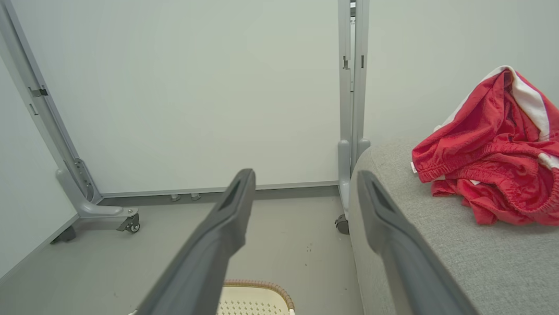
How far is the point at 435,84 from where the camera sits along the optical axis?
750mm

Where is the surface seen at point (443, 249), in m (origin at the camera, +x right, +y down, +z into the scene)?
(0.190, 0.108, 0.284)

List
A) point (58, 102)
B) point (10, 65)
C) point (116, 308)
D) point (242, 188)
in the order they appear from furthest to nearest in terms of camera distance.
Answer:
point (58, 102) → point (10, 65) → point (116, 308) → point (242, 188)

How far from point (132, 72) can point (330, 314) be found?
884mm

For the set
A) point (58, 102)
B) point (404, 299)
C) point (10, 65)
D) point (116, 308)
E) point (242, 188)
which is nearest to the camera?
point (404, 299)

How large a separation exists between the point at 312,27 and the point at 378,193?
73.7 cm

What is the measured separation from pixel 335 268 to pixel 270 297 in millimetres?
254

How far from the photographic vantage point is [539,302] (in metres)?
0.20

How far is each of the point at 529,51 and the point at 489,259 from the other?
0.79m

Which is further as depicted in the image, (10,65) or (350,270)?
(10,65)

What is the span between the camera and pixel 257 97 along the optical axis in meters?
0.82

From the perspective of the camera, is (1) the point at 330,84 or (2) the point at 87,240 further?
(2) the point at 87,240

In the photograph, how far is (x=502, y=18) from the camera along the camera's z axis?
0.65 metres

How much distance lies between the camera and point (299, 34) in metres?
0.73

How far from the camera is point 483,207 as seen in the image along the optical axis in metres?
0.28

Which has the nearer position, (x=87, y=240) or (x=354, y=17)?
(x=354, y=17)

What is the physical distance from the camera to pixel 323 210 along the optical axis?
2.963ft

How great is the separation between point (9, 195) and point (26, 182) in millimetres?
55

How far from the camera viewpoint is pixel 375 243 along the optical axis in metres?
0.09

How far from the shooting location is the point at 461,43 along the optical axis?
0.69m

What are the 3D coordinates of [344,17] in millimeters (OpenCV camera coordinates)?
(184, -394, 704)

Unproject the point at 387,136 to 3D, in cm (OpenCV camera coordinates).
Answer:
(35.9, -6.9, 83.3)

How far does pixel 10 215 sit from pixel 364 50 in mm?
1098
